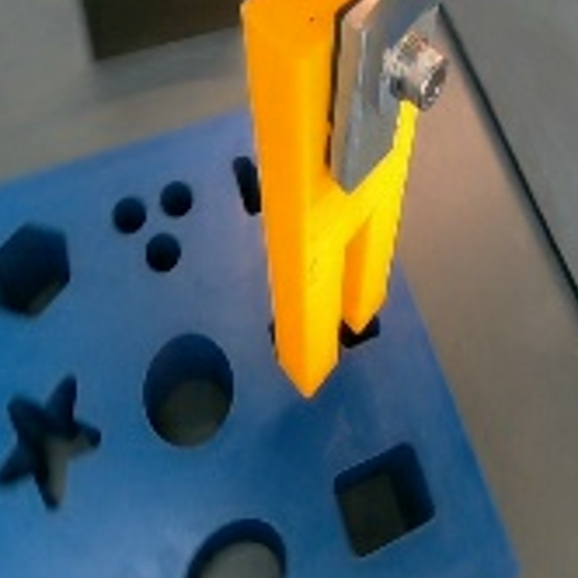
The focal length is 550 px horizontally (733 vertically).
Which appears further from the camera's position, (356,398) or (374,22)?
(356,398)

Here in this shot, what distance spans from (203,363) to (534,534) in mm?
194

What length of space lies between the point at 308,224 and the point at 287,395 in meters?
0.13

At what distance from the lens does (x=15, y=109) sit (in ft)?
1.23

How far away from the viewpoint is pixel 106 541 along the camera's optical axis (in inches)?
9.48

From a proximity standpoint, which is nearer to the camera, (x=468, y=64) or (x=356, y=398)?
(x=356, y=398)

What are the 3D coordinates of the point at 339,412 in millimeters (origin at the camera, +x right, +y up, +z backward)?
(25, -45, -269)

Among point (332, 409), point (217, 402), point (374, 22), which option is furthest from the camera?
point (217, 402)

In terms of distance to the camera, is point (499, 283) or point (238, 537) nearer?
point (238, 537)

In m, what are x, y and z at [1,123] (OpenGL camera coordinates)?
(-0.200, 0.086, -0.371)

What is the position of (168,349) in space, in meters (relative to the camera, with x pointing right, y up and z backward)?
(-0.061, -0.023, -0.278)

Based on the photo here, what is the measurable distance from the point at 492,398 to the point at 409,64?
0.25 metres

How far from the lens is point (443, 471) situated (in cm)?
26.3

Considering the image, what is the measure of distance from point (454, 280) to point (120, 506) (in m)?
0.23

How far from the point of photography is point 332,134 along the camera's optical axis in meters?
0.13

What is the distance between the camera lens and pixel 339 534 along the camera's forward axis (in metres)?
0.25

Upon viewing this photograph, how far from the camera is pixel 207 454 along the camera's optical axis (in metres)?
0.26

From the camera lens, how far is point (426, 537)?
0.25m

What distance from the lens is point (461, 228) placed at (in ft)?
1.22

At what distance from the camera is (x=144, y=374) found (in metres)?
0.27

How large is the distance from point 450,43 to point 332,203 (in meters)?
0.33

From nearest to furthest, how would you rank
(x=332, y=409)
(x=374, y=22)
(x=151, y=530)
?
(x=374, y=22) → (x=151, y=530) → (x=332, y=409)

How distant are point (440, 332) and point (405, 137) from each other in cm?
19.3
